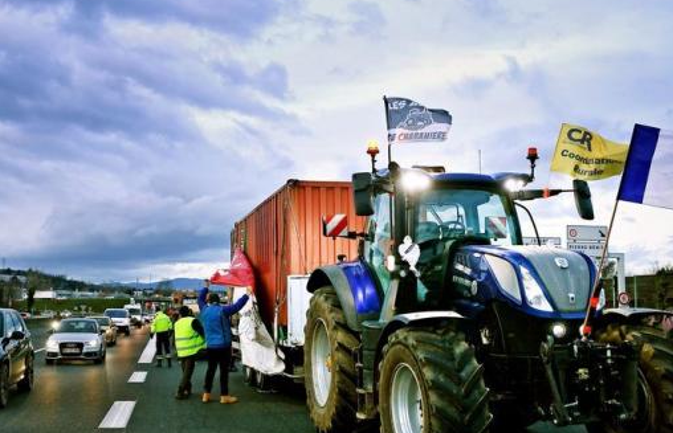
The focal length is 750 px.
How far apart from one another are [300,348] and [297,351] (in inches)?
9.5

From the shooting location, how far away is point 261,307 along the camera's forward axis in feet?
46.6

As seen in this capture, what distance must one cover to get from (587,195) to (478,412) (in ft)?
9.05

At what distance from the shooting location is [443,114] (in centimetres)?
968

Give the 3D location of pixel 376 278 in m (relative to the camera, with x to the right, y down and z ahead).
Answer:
(0.43, 0.68, 8.17)

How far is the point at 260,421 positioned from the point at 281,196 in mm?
4502

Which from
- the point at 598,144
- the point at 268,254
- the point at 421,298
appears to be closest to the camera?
the point at 421,298

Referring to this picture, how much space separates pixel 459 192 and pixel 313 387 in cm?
310

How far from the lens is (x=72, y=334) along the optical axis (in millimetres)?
22088

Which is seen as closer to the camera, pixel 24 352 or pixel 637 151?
pixel 637 151

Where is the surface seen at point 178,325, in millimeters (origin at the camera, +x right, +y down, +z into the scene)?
(-2977, 2044, 13947)

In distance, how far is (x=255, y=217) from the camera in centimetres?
1549

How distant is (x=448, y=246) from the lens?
708 cm

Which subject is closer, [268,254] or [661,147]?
[661,147]

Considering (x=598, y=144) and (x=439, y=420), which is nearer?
(x=439, y=420)

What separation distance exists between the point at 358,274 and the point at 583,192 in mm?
2512

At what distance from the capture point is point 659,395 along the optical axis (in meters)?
6.03

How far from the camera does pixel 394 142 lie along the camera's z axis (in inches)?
372

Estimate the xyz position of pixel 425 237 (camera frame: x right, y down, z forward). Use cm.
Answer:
(87, 21, 739)

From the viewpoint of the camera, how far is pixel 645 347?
20.2 ft

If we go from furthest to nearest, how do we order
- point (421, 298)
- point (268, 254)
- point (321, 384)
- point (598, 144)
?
point (268, 254) → point (598, 144) → point (321, 384) → point (421, 298)

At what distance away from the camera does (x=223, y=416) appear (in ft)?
33.9

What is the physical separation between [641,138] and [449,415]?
279 centimetres
